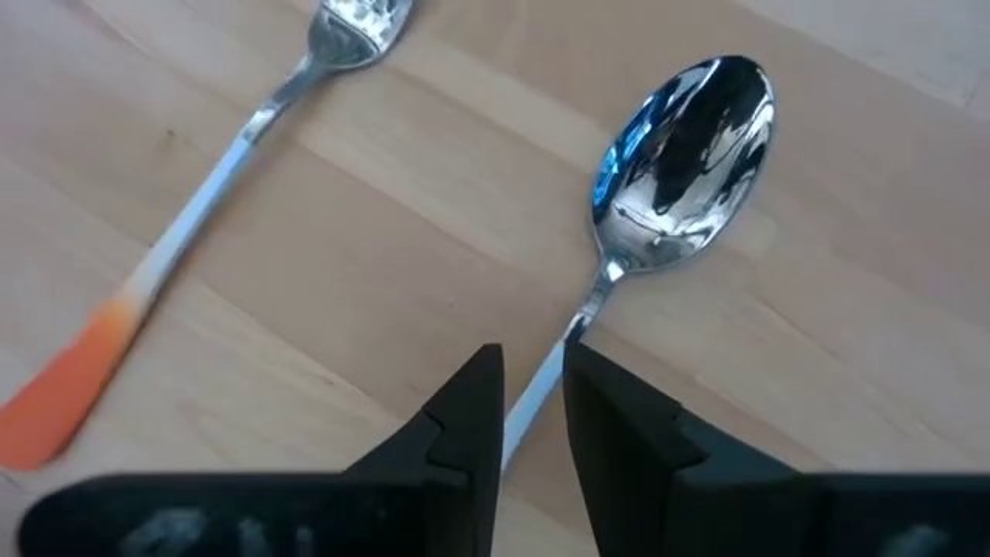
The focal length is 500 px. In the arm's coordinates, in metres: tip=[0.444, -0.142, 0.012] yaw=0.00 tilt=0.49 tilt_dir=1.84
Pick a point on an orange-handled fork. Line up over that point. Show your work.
Orange-handled fork: at (217, 184)
Where the gripper would land: (545, 362)
Offset right in the image ~ -0.087 m
Offset up in the image ~ 0.046 m
Image right, in the arm's axes = (cos(yaw), sin(yaw)) = (cos(0.00), sin(0.00)) = (1.000, 0.000)
Image up, in the arm's axes = (-sin(yaw), cos(yaw)) = (0.000, 1.000)
Move = offset right * image right + offset up * image up = -0.087 * (1.000, 0.000) + 0.046 * (0.000, 1.000) = (-0.087, 0.046) m
Target = tip + move = (0.444, -0.142) + (-0.087, 0.046) = (0.357, -0.096) m
Length of the move = sqrt((-0.087)**2 + 0.046**2) = 0.098 m
Lined up to begin with (within 0.02 m)? 0.098 >= 0.02, so no
